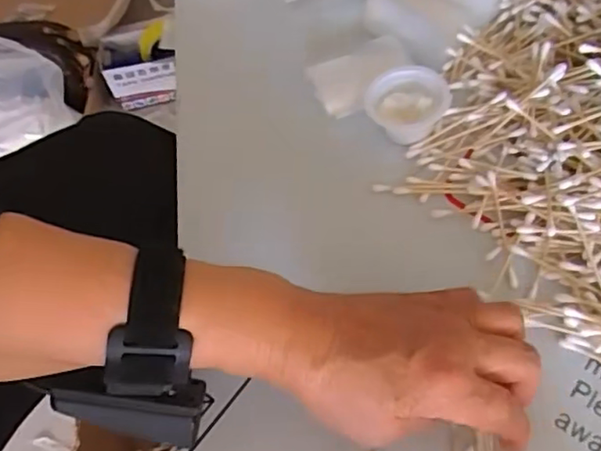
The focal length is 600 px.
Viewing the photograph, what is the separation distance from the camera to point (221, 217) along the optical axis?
0.41m

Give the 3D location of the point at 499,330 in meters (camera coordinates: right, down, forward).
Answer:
(0.099, 0.052, 0.290)

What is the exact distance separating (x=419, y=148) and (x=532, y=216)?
0.09 meters

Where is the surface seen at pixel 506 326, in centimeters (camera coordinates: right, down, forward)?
(10.3, 5.0, 29.2)

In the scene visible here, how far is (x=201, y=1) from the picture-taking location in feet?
1.68

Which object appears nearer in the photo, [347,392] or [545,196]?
[347,392]

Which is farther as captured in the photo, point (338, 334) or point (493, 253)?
point (493, 253)

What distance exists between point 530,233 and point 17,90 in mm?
749

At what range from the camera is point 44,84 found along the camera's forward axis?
31.74 inches

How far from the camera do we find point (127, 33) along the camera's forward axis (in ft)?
3.23

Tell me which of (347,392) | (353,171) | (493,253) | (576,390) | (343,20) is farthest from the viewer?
(343,20)

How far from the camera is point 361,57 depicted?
16.58 inches

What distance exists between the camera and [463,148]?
1.292ft

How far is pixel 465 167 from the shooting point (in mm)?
384

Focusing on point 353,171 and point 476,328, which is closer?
point 476,328

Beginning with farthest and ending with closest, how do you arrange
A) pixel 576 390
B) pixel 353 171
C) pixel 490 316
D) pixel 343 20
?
1. pixel 343 20
2. pixel 353 171
3. pixel 576 390
4. pixel 490 316

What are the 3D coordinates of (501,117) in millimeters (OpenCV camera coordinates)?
(133, -71, 388)

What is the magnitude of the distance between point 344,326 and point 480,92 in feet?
0.71

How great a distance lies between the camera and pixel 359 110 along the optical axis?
0.41 metres

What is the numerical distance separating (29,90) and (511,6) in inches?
26.59

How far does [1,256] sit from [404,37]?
30.6 cm

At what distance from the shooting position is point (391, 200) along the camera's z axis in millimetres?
386
